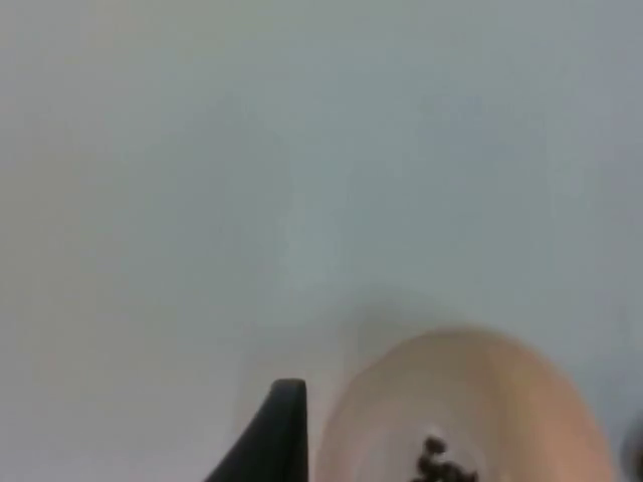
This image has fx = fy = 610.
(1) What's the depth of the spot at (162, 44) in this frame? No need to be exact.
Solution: Somewhere near 0.35 m.
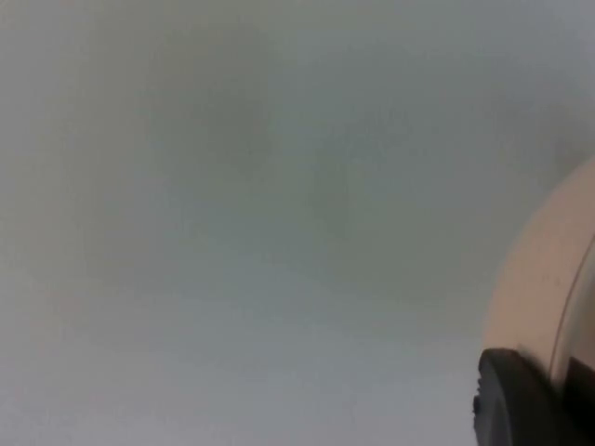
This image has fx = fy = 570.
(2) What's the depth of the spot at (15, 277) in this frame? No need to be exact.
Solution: Somewhere near 0.31 m.
